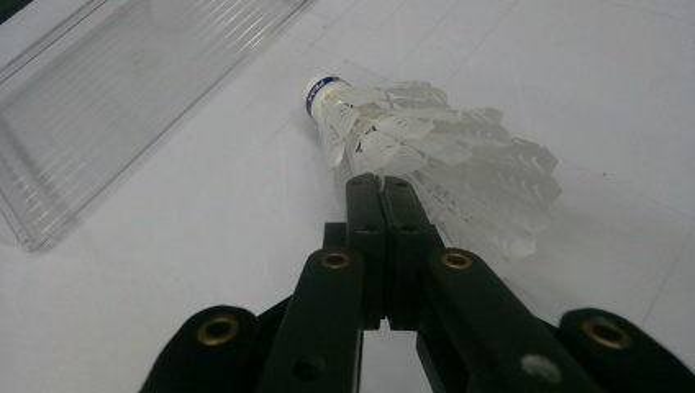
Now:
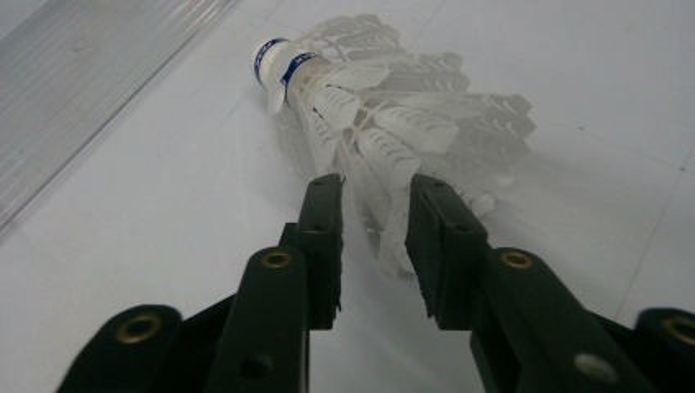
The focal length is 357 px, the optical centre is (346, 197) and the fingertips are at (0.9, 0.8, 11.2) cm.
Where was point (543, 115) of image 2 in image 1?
[573, 161]
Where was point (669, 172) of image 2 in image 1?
[684, 222]
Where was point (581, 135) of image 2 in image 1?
[604, 180]
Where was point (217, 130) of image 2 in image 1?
[263, 148]
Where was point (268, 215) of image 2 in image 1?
[307, 232]
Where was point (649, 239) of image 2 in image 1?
[662, 284]
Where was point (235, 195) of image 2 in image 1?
[278, 211]
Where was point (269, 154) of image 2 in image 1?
[311, 176]
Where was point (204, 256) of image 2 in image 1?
[248, 265]
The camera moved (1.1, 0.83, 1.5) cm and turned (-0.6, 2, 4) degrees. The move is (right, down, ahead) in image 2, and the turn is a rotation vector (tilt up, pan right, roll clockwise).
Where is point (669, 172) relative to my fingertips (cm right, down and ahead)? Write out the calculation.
Same point in image 1: (684, 222)
Lens distortion: small
With the camera's turn undone = (684, 222) rotated by (0.6, -2, -4) degrees = (662, 195)
Parallax in y = 195 - 172 = 23 px
Pixels from centre = 195 - 197 = -2 px
Depth = (focal length · move down - pixels from centre · move ahead) / parallax = (357 · 0.83 - (-2) · 1.5) / 23 = (296.31 - (-3)) / 23 = 299.31 / 23 = 13.0 cm
Right of the camera = (x - centre x) · depth / focal length = (669 - 346) · 13.0 / 357 = 11.8 cm
Down from the camera = (y - centre y) · depth / focal length = (172 - 197) · 13.0 / 357 = -0.9 cm
Offset = (right, down, depth) - fingertips = (11.8, -0.9, 13.0) - (0.9, 0.8, 11.2) = (10.9, -1.7, 1.8) cm
Between the fingers? no
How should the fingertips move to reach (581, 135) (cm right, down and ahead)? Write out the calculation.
Same point in image 1: (604, 180)
Lens distortion: small
With the camera's turn undone = (604, 180) rotated by (0.6, -2, -4) degrees = (584, 160)
Parallax in y = 160 - 135 = 25 px
Pixels from centre = 160 - 197 = -37 px
Depth = (focal length · move down - pixels from centre · move ahead) / parallax = (357 · 0.83 - (-37) · 1.5) / 25 = (296.31 - (-55.5)) / 25 = 351.81 / 25 = 14.1 cm
Right of the camera = (x - centre x) · depth / focal length = (581 - 346) · 14.1 / 357 = 9.3 cm
Down from the camera = (y - centre y) · depth / focal length = (135 - 197) · 14.1 / 357 = -2.4 cm
Offset = (right, down, depth) - fingertips = (9.3, -2.4, 14.1) - (0.9, 0.8, 11.2) = (8.4, -3.2, 2.9) cm
Between the fingers? no
